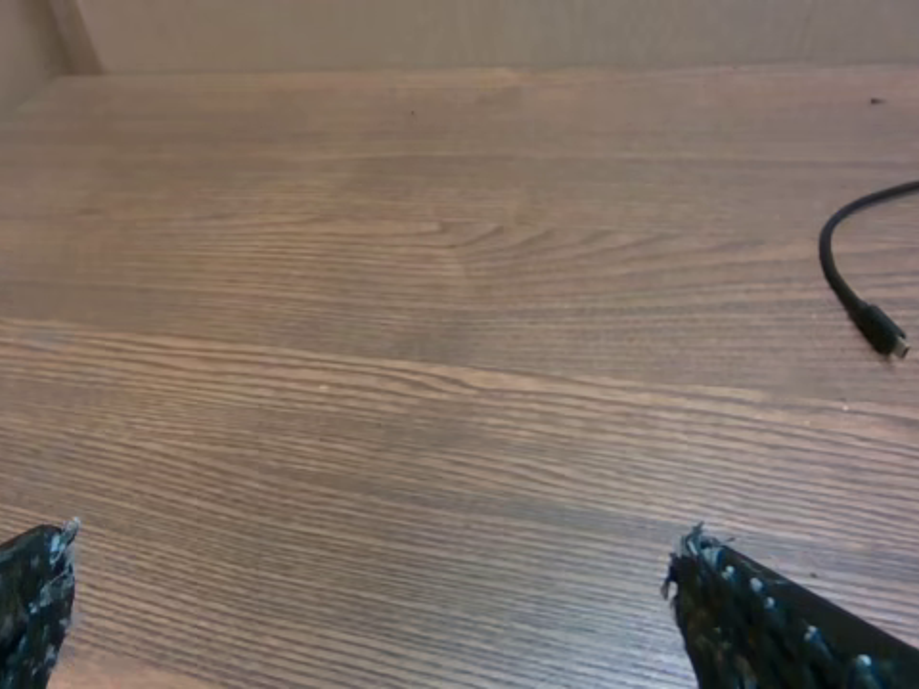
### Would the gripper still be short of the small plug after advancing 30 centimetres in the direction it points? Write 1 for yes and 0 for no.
0

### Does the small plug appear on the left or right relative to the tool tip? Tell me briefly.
From what I can see, right.

